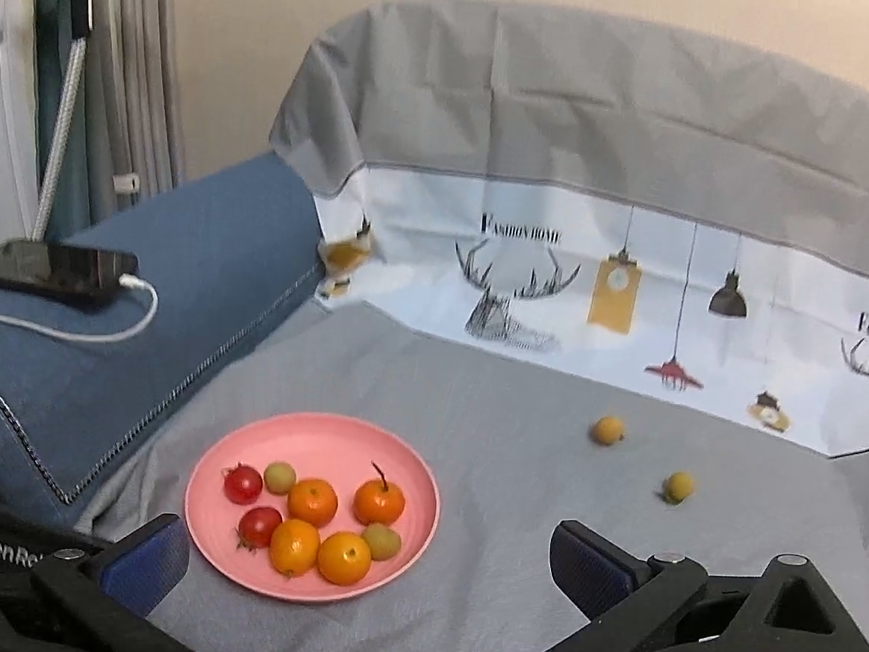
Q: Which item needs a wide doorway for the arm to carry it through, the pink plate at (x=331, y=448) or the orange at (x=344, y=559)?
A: The pink plate.
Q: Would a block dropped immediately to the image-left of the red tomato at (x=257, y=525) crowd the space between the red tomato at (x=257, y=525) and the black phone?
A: Yes.
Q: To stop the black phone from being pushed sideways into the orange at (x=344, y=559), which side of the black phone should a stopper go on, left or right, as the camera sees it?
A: Right.
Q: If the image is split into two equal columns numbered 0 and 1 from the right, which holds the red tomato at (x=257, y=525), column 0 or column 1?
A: Column 1.
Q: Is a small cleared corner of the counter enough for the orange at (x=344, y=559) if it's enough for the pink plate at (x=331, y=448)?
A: Yes.
